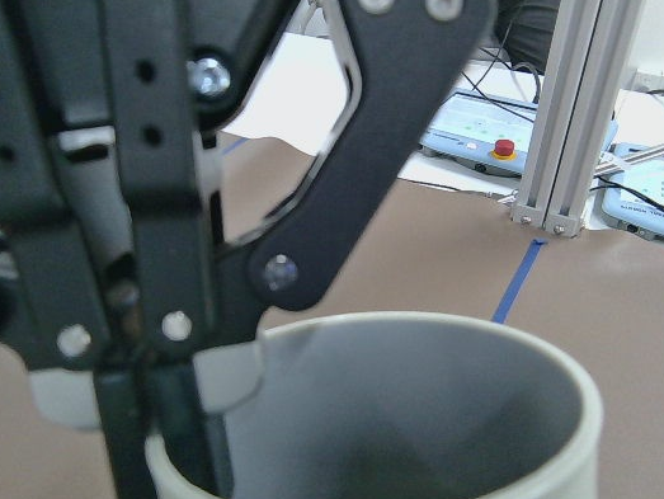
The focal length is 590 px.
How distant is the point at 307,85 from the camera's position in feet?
3.93

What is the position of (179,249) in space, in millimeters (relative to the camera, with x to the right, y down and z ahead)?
(-24, 0, 93)

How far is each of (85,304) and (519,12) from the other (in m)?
1.52

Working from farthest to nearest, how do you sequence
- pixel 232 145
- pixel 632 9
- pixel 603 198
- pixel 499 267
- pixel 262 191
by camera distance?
pixel 603 198 > pixel 232 145 > pixel 262 191 > pixel 499 267 > pixel 632 9

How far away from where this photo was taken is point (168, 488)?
0.303 ft

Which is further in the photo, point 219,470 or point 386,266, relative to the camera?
point 386,266

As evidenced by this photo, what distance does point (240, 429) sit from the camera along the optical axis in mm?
144

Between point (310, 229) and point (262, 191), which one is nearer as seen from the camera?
point (310, 229)

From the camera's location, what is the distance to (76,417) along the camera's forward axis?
0.10 meters

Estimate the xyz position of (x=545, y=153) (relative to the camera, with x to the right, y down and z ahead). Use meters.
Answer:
(0.202, -0.092, 0.560)

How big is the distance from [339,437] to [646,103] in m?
1.17

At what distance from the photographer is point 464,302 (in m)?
0.52

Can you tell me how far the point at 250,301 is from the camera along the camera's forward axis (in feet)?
0.33

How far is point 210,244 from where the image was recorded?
0.10m

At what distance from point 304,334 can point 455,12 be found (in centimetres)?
8.9

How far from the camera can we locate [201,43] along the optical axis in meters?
0.09

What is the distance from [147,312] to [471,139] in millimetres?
890

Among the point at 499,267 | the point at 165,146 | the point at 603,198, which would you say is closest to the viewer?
the point at 165,146

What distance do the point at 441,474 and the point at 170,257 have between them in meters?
0.10

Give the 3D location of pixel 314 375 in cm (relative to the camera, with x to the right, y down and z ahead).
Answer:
(-0.5, 3.3, 15.4)

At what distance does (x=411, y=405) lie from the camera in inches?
6.09

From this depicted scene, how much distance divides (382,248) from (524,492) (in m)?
0.50
